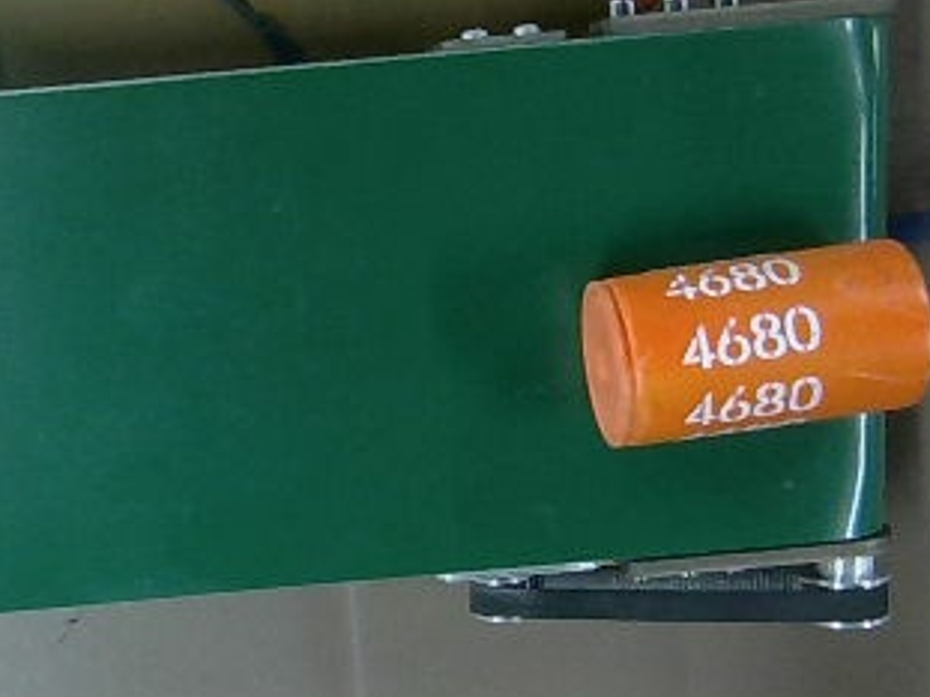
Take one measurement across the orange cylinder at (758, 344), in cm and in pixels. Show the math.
Real span ≈ 4.4 cm
Opposite edges: (746, 259), (771, 425)
Apparent span = √((771 - 746)² + (425 - 259)²) = 168 px
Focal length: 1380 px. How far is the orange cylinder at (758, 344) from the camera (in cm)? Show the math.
Depth = focal length × real span / apparent span = 1380 × 4.4 / 168 = 36.1 cm
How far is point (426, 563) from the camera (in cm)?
40.8
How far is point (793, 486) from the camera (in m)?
0.41
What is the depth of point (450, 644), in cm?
49.1
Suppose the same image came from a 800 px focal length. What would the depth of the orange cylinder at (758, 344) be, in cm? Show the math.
Depth = focal length × real span / apparent span = 800 × 4.4 / 168 = 21.0 cm
